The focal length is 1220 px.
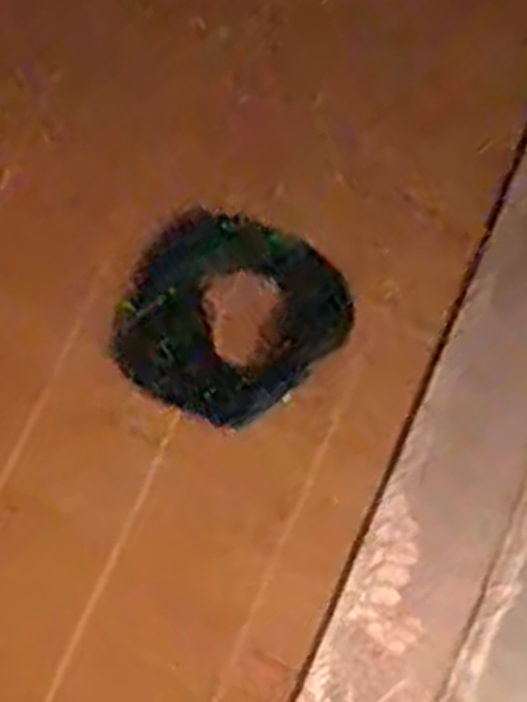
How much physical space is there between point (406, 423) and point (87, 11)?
23.1 centimetres

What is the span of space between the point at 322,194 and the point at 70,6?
142 millimetres

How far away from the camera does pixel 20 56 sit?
56.7 cm

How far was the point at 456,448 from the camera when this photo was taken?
1.786ft

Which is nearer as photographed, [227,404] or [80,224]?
[227,404]

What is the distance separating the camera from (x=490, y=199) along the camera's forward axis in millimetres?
593

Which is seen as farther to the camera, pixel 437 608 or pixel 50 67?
pixel 50 67

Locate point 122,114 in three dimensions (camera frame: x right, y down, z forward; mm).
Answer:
(-66, -109, 583)

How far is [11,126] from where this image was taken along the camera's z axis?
0.574 metres

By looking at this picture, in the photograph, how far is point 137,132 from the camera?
58.6 cm

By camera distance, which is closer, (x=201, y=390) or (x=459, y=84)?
(x=201, y=390)

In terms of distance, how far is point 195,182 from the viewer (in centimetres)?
59.3

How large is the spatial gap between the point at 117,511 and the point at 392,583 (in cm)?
12.2

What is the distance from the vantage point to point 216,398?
0.540 meters

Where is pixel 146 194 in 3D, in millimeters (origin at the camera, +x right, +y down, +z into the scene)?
(-56, -74, 593)

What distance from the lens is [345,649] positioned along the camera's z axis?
1.673 feet

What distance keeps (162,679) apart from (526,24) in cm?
34.4

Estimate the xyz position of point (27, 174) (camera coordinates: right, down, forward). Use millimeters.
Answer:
(-112, -83, 584)

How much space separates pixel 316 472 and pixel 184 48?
20.4cm

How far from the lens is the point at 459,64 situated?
601 mm

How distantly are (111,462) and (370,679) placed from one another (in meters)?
0.144
